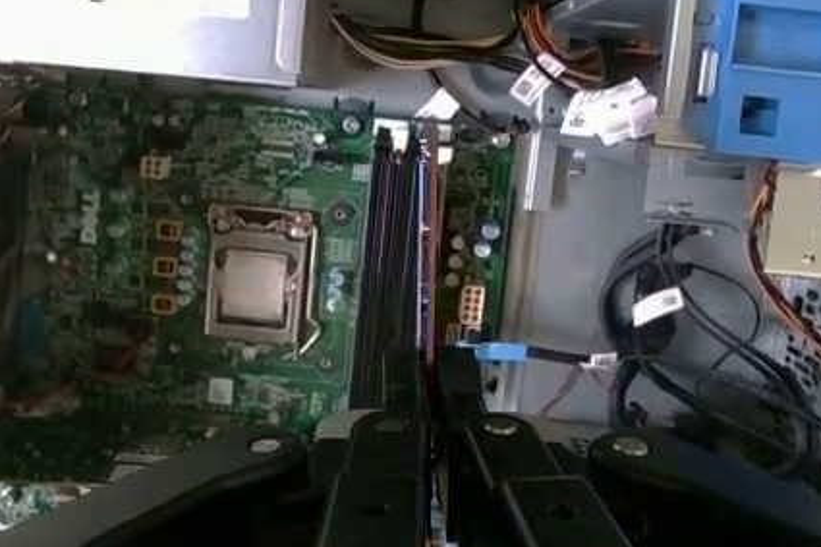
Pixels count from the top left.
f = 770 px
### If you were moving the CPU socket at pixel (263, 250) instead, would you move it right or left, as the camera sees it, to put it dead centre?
right

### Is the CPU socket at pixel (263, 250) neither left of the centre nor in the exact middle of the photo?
no

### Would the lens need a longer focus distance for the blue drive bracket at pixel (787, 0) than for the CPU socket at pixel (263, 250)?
no

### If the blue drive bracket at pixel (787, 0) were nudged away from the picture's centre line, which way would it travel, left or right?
right

